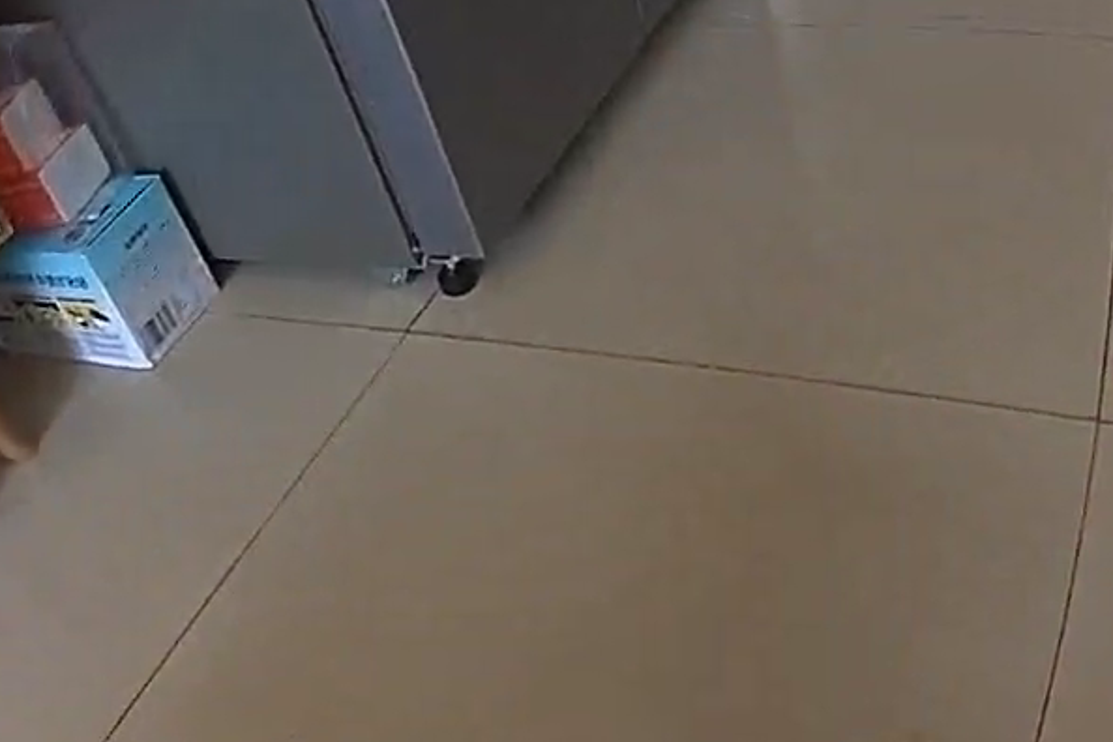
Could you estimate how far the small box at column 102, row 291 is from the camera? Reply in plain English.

Depth: 1091 millimetres.

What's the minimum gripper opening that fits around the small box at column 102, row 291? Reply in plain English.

I'd estimate 161 millimetres.

